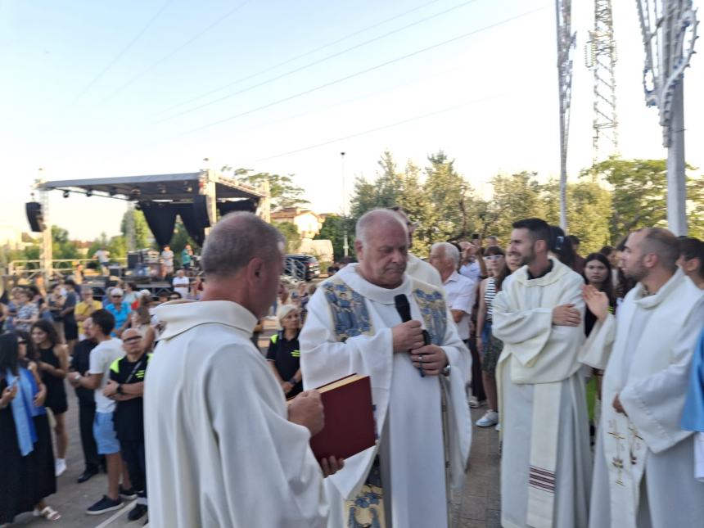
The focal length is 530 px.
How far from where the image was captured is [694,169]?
746 inches

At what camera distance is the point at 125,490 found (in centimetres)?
518

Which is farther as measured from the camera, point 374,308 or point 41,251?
point 41,251

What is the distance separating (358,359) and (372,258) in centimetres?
54

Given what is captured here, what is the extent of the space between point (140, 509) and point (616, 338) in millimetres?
4173

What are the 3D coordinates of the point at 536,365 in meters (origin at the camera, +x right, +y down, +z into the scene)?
(1.28, 0.71, 3.67)

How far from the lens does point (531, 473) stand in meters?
3.65

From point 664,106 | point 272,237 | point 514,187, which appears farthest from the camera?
point 514,187

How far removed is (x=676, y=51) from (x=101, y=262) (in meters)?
23.7

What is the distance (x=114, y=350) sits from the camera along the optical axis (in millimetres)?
5219

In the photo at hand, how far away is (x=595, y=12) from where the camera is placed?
23.1 meters

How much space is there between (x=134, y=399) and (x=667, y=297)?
13.6 ft

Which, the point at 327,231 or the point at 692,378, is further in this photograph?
the point at 327,231

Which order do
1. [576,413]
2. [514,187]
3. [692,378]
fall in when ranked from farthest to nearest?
[514,187] → [576,413] → [692,378]

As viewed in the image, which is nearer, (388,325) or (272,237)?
(272,237)

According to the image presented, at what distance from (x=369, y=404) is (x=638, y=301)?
2.02 metres

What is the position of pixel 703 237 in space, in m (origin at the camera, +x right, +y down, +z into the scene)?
(11.38, -0.85, 17.08)

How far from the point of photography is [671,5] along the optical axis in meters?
4.21

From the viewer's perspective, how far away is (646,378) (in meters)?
2.88

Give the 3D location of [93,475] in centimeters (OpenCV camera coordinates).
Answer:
(-280, 229, 571)

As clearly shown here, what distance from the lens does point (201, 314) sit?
148cm

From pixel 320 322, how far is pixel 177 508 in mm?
1448

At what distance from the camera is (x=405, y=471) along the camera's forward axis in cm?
263
